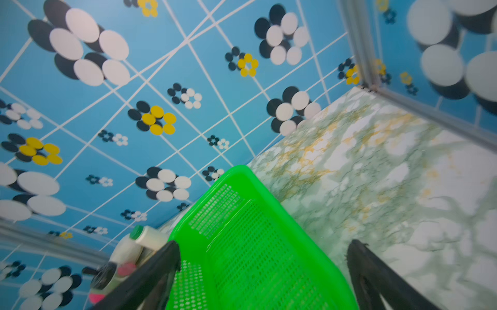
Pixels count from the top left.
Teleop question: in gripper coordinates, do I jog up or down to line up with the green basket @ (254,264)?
down
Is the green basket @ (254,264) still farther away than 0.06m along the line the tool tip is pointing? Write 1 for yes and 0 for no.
1
